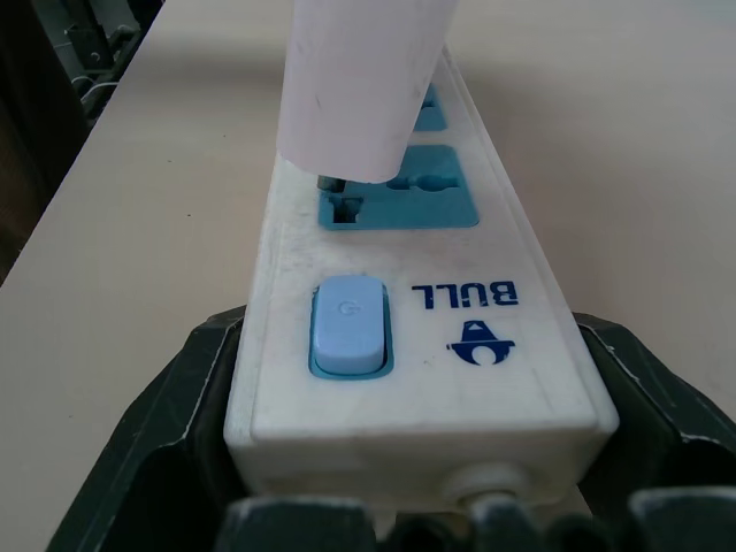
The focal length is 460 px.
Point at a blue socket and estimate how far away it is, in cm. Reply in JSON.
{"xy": [397, 201], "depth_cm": 9.4}
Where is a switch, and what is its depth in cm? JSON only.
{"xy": [347, 326], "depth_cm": 6.8}
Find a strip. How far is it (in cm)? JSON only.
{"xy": [403, 299], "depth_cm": 7.5}
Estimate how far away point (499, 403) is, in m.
0.063
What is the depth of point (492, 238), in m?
0.085
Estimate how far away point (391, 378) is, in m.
0.066
